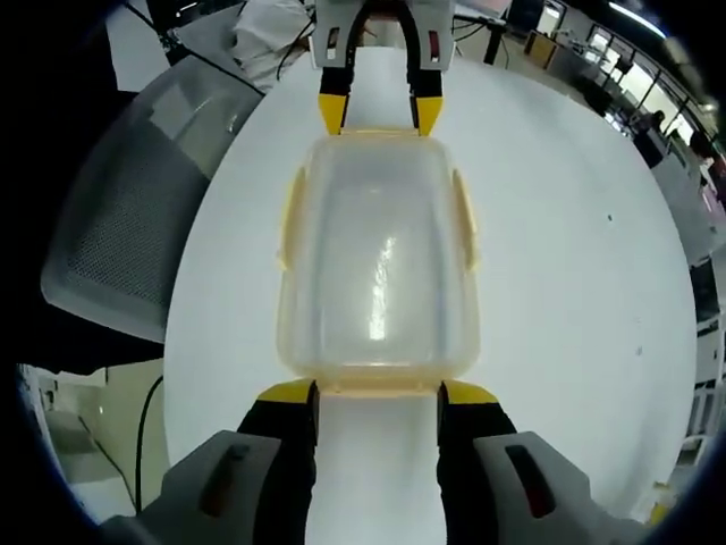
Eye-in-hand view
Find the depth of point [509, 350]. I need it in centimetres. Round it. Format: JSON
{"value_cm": 18}
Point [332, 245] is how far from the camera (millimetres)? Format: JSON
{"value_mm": 190}
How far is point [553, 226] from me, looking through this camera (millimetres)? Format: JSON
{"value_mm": 219}
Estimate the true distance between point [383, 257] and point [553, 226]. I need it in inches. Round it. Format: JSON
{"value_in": 8}
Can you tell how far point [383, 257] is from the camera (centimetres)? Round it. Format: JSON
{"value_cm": 19}
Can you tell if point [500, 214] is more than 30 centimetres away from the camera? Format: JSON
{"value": false}
